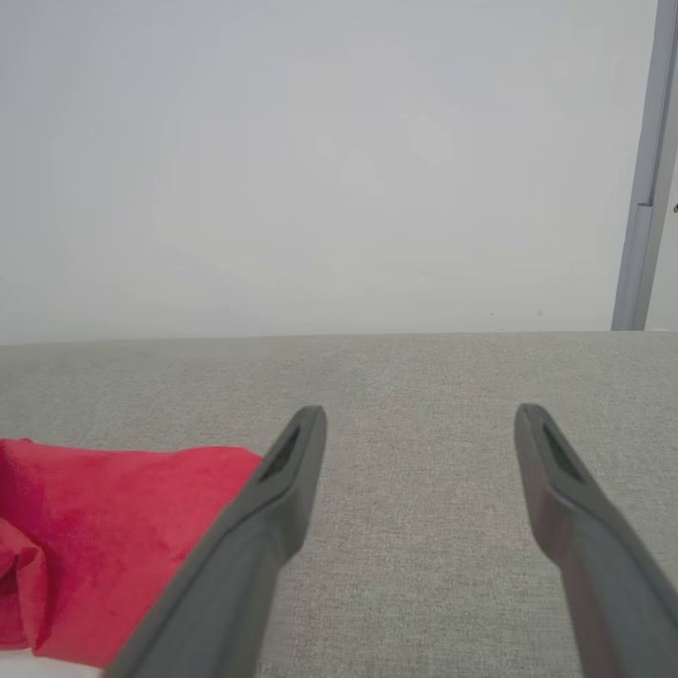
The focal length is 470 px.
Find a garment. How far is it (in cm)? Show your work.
Location: (18, 540)
Edges: (22, 647), (48, 446)
Span in the image = sqrt((48 - 22)^2 + (647 - 446)^2) = 203 px
Real span ≈ 9.7 cm
Distance from the camera = focal length * real span / span in the image = 470 * 9.7 / 203 = 22.5 cm
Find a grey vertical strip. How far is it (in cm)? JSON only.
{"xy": [658, 97], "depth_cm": 57.8}
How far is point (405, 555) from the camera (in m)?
0.241
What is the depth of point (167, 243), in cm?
64.0
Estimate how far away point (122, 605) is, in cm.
19.4
